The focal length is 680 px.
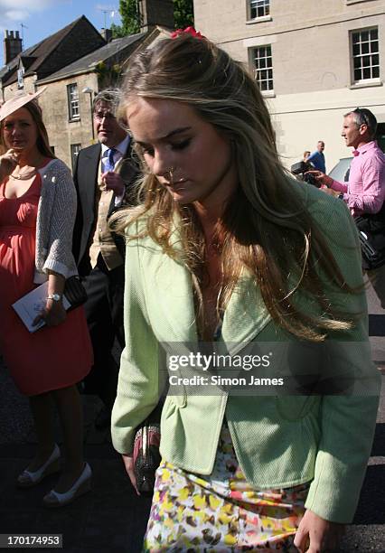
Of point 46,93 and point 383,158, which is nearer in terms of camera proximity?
point 383,158

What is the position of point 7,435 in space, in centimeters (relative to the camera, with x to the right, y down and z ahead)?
(-126, 109, 465)

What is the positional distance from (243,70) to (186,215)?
0.41 m

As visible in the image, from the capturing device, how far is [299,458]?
63.7 inches

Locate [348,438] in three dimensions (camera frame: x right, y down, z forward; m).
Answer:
(0.37, 0.38, 1.59)

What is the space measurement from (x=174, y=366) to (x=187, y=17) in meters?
55.2

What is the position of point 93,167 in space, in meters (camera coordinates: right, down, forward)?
(-0.61, -0.67, 4.21)

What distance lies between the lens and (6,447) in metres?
4.43

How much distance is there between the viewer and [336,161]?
82.2ft

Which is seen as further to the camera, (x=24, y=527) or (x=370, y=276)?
(x=370, y=276)

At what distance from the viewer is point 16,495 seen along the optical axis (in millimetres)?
3740

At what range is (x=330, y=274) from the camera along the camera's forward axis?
161 cm

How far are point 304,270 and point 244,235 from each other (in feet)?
0.62

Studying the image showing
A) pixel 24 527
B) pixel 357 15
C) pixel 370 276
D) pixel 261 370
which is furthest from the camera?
pixel 357 15

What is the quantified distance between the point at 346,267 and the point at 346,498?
543 mm

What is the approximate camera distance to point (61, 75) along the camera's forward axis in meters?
40.8

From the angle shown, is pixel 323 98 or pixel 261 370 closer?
pixel 261 370

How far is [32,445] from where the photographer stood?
4492mm

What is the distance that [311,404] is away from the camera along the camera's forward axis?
1674 millimetres

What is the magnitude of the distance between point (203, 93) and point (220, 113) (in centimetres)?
6

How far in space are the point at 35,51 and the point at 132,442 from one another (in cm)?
5298

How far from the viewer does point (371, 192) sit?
5586 mm

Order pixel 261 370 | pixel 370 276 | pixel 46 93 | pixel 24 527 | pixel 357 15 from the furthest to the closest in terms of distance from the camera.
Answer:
pixel 46 93
pixel 357 15
pixel 370 276
pixel 24 527
pixel 261 370
